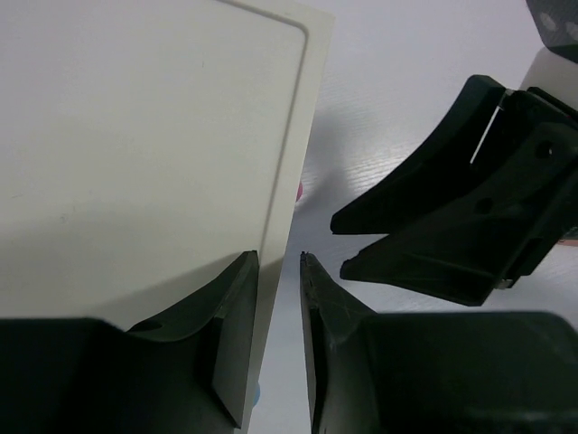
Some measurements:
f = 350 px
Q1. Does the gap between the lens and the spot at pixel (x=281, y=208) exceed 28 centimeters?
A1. No.

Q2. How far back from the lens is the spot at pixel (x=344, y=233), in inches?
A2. Depth: 9.2 inches.

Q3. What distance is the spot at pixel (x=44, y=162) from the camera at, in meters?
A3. Approximately 0.135 meters.

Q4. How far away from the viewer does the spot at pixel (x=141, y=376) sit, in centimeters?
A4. About 4.7 centimeters.

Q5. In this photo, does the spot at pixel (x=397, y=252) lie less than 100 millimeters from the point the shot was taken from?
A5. No.

